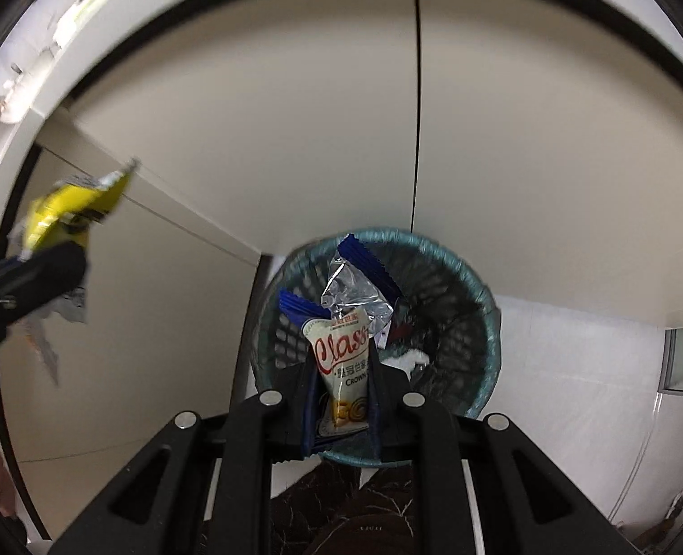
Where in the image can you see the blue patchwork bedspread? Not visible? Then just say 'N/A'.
N/A
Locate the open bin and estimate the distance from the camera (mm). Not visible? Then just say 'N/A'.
<490, 327>, 266 millimeters
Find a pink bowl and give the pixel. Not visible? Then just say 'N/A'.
N/A
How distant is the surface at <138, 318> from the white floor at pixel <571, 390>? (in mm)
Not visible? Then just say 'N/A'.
1172 millimeters.
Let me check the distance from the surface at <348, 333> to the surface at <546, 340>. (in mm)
866 millimeters.
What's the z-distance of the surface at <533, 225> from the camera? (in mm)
260 millimeters.
